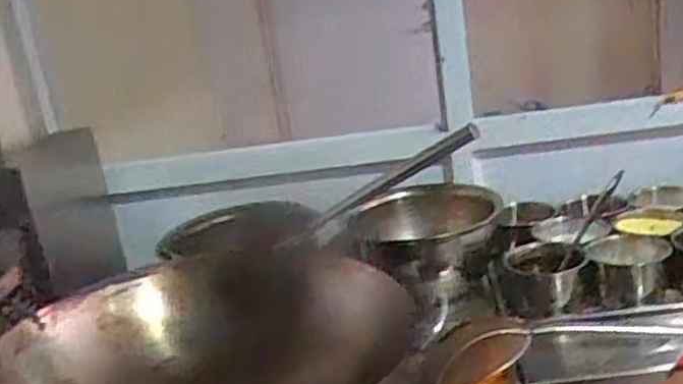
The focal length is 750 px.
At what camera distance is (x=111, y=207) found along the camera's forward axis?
1645 mm

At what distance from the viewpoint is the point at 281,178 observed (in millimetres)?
1473

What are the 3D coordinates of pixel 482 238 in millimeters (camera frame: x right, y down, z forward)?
(236, 78, 1236)

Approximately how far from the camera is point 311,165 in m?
1.475

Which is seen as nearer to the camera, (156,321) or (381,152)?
(156,321)

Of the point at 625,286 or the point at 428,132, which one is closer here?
the point at 625,286

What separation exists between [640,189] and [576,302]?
357 millimetres

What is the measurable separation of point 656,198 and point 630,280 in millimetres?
299

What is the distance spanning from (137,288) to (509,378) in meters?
0.558

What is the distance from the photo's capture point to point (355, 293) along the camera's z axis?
115.9 cm

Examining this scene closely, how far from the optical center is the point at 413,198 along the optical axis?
1.419 meters

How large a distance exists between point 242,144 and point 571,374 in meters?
0.798

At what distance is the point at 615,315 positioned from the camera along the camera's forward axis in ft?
3.762

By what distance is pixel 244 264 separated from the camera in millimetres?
1358

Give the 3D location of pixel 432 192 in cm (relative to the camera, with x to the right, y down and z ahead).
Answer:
(17.5, 0.0, 143.8)

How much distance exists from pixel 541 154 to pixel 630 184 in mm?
185

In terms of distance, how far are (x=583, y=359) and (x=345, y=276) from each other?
1.220 ft

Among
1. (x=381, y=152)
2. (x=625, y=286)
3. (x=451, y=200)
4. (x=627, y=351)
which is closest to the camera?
(x=627, y=351)

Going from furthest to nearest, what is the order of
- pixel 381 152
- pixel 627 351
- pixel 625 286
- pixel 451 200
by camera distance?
pixel 381 152, pixel 451 200, pixel 625 286, pixel 627 351

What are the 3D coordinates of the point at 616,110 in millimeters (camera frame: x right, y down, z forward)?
(547, -162, 1457)

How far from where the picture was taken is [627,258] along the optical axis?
3.882 feet

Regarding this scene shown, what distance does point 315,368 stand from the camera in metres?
1.215
